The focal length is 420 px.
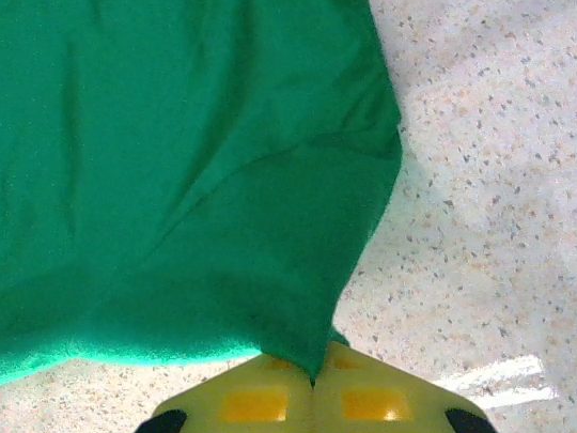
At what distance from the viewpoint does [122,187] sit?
286mm

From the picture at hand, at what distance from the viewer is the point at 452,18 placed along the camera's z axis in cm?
19.4

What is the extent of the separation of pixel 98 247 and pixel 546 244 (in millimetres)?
275

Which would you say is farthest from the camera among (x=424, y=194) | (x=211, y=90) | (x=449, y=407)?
(x=211, y=90)

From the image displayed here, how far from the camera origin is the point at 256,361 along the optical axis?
81mm

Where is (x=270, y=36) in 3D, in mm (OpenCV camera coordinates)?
(-10, -99, 229)

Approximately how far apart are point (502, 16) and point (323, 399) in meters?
0.191

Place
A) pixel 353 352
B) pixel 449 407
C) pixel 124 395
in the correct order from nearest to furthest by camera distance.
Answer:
pixel 449 407 < pixel 353 352 < pixel 124 395

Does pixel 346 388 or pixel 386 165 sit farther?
pixel 386 165

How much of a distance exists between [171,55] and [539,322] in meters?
0.250

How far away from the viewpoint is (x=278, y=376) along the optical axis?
0.075 m

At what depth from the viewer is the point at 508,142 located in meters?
0.186

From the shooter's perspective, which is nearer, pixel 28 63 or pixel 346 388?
pixel 346 388

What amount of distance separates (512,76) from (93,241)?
279 millimetres

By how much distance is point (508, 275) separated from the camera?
0.190 meters

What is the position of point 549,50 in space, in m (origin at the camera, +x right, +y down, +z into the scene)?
(0.115, -0.073, 0.176)

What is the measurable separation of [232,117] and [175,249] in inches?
3.51

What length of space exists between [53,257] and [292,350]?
0.295 metres

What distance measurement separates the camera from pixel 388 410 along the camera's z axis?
72 millimetres

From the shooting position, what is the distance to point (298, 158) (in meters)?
0.224

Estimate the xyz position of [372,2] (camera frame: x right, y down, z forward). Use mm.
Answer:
(43, -110, 211)

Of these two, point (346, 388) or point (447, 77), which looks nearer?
point (346, 388)

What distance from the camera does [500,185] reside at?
189 mm
